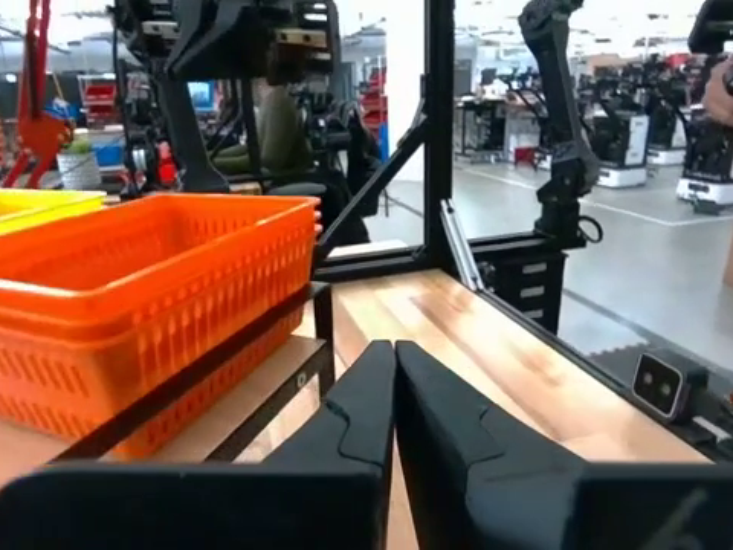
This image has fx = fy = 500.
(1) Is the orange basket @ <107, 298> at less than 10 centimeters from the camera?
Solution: No
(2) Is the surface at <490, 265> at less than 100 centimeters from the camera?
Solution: Yes
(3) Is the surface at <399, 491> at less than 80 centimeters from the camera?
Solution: Yes
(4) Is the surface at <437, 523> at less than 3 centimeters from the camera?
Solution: No
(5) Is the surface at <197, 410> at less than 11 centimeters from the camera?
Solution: No
